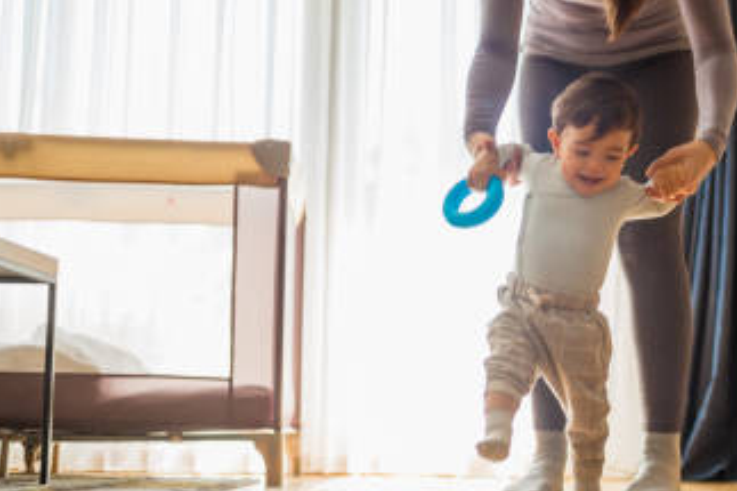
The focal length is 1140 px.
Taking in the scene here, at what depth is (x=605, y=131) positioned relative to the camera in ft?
6.17

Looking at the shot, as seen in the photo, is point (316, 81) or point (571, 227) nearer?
point (571, 227)

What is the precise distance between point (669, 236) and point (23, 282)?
128cm

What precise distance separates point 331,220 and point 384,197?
0.61ft

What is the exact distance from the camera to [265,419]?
8.44 feet

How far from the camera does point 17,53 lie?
4.00m

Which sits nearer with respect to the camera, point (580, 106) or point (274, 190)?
point (580, 106)

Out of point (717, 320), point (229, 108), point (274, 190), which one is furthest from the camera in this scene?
point (229, 108)

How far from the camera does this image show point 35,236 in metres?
2.96

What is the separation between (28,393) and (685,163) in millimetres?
1520

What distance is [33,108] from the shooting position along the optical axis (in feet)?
13.0

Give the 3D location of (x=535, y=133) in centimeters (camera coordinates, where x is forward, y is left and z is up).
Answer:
(209, -31, 21)

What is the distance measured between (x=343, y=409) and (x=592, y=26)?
1860 mm

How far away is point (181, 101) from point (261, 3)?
1.39 feet

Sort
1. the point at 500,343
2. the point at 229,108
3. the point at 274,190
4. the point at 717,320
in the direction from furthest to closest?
the point at 229,108, the point at 717,320, the point at 274,190, the point at 500,343

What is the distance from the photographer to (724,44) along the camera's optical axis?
186 centimetres

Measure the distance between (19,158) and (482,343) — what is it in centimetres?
150

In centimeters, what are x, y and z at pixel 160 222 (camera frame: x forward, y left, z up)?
(294, 52, 6)

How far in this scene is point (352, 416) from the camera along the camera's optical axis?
359 cm

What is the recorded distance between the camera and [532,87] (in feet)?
6.94

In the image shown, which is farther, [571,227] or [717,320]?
[717,320]

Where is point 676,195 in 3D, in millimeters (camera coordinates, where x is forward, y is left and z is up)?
(1829, -505, 83)

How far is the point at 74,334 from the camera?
114 inches
